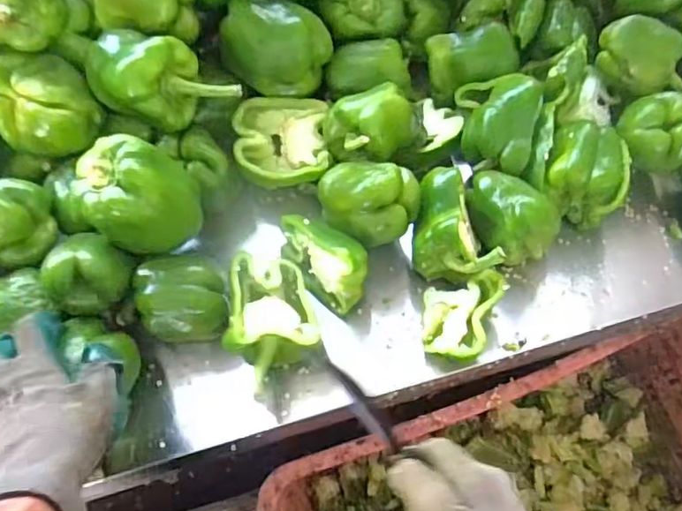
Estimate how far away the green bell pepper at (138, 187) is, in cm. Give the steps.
Edges: (72, 189), (200, 189)
Physical size: about 10.5 cm
Size in pixels = 200 - 72 = 128 px
Focal length: about 580 px
Distance = focal length * physical size / size in pixels = 580 * 10.5 / 128 = 47.6 cm
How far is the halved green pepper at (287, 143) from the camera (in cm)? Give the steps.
Edges: (232, 152), (329, 152)
Physical size: about 9.5 cm
Size in pixels = 329 - 232 = 97 px
Distance = focal length * physical size / size in pixels = 580 * 9.5 / 97 = 56.8 cm
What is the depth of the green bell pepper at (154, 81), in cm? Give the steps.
Edges: (97, 39), (238, 99)
Physical size: about 13.2 cm
Size in pixels = sqrt((238 - 97)^2 + (99 - 39)^2) = 153 px
Distance = focal length * physical size / size in pixels = 580 * 13.2 / 153 = 50.0 cm
